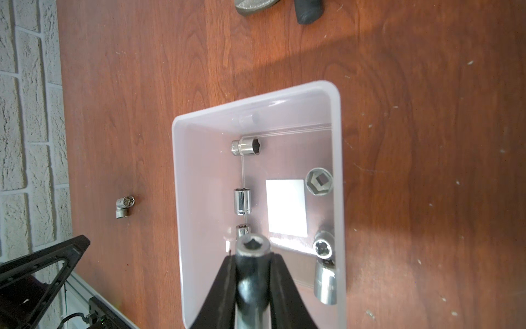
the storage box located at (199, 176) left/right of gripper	Left
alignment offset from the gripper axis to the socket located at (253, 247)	Left by 0.1 cm, up by 2.1 cm
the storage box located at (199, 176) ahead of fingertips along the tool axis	6.2 cm
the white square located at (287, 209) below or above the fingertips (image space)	Above
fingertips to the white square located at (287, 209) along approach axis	6.5 cm
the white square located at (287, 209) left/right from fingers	Right by 2.7 cm
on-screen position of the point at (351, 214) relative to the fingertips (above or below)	Above
